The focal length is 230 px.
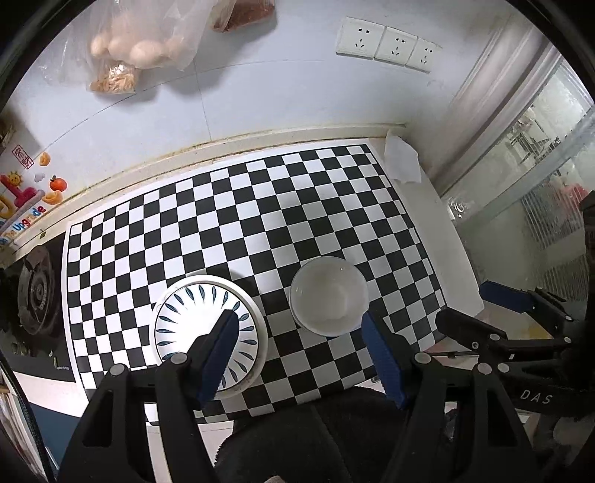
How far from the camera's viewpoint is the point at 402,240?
0.458 m

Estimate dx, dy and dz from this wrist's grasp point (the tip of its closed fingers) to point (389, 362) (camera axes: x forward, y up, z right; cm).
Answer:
(-5.3, -0.9, 3.6)

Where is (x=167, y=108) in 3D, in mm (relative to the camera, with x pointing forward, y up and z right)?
(316, 274, -250)

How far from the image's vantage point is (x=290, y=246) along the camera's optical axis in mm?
426

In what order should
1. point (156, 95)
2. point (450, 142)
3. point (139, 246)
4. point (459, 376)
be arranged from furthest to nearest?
point (450, 142) > point (139, 246) > point (156, 95) > point (459, 376)

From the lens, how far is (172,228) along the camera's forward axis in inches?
16.22

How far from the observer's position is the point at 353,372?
1.173 ft

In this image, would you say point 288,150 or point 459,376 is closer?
point 459,376

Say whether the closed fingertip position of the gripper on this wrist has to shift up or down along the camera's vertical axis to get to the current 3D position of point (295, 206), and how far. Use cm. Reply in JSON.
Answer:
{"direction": "up", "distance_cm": 12.7}

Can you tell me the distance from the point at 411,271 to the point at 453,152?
0.361 meters

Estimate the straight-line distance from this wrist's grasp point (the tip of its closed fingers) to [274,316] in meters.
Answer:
0.264

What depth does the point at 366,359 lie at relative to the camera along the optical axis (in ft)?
1.205

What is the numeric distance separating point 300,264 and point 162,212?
31.5cm

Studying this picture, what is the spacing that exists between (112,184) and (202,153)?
251 mm

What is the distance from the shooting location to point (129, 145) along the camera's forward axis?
34.7cm

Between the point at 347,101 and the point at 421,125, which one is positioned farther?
the point at 421,125

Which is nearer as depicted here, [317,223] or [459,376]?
[459,376]

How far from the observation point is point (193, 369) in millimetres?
71

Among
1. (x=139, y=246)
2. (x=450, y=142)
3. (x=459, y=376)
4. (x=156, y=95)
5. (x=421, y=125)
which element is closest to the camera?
(x=459, y=376)

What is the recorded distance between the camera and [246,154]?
0.490 metres

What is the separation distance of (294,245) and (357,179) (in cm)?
22.3

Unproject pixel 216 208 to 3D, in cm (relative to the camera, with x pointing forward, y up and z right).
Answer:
(43.7, 9.0, -16.9)

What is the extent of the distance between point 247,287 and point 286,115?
374 mm

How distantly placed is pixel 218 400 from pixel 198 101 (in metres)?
0.545

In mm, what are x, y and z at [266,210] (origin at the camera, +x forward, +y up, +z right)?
(446, 83, -66)

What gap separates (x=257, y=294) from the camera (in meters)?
0.390

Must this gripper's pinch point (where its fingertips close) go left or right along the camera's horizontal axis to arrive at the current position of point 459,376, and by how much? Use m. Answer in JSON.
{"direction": "right", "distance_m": 0.062}
